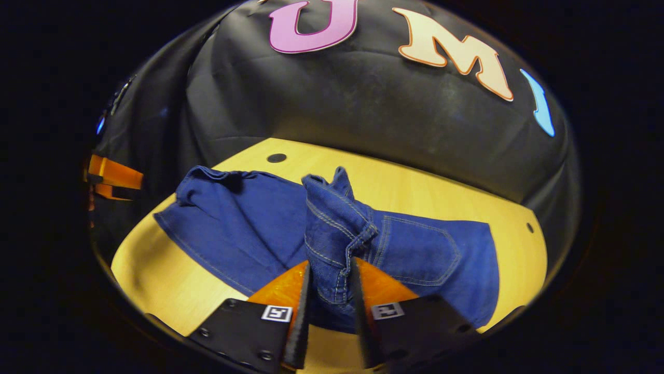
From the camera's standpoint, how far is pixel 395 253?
17.5 cm

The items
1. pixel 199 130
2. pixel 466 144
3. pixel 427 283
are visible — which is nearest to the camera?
pixel 427 283

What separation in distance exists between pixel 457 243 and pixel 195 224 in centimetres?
40.5

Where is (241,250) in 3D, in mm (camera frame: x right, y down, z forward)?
(-114, 83, 171)

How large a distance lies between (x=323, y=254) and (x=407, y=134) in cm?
38.2

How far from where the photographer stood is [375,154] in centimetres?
43.6

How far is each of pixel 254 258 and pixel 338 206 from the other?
4.82 inches

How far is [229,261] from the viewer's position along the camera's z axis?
6.17 inches

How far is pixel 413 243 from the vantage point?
18.8 centimetres

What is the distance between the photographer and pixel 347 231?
145 mm

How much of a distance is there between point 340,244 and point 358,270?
0.033m

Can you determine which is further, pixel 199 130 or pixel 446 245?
pixel 199 130

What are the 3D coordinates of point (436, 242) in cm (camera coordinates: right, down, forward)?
(14.3, 8.1, 18.8)

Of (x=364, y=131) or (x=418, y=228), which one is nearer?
(x=418, y=228)

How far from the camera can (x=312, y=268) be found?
12.5cm

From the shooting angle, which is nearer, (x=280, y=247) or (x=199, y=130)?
(x=280, y=247)

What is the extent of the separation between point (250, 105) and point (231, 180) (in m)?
0.337

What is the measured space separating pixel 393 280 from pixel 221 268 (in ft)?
0.615

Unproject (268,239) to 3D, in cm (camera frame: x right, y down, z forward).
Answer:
(-8.2, 7.0, 19.4)

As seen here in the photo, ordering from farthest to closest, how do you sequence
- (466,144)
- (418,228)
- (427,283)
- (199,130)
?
1. (199,130)
2. (466,144)
3. (418,228)
4. (427,283)

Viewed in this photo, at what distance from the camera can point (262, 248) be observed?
177 millimetres

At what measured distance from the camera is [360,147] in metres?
0.437

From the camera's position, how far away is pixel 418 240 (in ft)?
0.629
